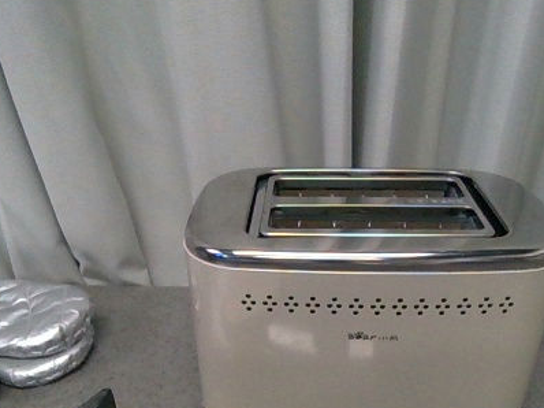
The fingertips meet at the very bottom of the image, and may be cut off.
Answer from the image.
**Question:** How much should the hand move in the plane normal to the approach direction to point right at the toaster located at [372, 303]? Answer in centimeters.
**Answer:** 4.3 cm right and 10.6 cm down.

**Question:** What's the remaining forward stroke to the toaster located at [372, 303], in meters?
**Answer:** 0.203 m.

